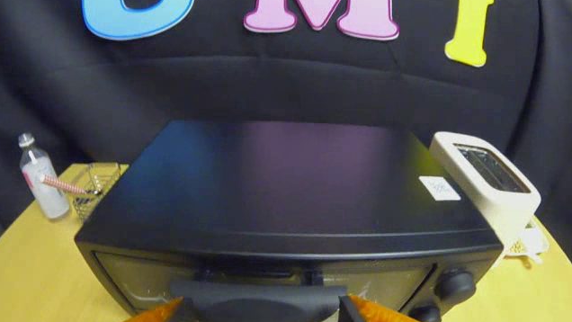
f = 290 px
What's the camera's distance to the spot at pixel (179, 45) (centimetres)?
63.2 centimetres

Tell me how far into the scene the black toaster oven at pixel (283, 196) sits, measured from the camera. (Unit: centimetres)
20.7 centimetres

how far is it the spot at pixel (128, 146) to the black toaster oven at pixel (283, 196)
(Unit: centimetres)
68.7 centimetres

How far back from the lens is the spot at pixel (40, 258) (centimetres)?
32.7 centimetres

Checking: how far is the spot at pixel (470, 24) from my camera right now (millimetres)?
636 millimetres

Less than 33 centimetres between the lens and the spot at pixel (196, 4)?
no

